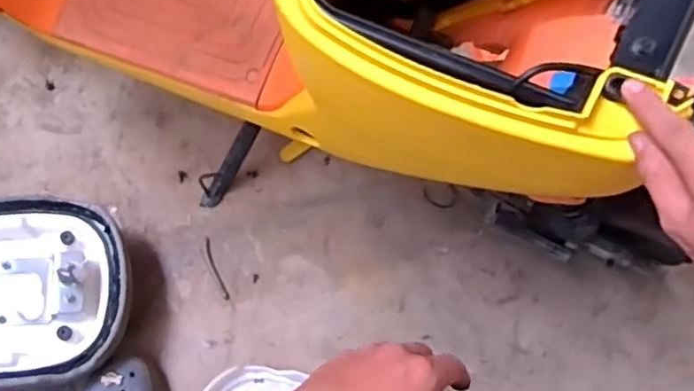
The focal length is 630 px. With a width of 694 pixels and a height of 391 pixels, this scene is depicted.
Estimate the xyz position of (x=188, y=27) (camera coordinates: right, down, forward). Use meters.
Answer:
(-0.217, -0.228, 0.831)

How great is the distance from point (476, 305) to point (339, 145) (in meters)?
0.339

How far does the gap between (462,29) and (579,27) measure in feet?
0.627

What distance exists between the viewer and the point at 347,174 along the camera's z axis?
102.5 cm

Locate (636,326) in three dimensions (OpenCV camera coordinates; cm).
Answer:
(39.1, 18.4, 98.6)

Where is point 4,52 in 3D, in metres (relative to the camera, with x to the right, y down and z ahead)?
(-0.620, -0.261, 1.044)

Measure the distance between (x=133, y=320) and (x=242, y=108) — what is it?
345mm

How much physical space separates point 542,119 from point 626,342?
0.623 metres

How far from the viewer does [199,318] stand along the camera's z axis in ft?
2.904

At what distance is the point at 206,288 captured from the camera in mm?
911

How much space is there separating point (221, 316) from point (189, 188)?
216mm

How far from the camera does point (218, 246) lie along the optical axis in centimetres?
94.6

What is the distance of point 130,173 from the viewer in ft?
3.206

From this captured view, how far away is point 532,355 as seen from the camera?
946 millimetres

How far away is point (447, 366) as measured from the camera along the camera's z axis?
0.415m

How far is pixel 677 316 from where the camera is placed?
98.6cm

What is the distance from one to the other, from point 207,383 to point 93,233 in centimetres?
26.6

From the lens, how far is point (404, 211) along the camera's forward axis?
100.7 cm
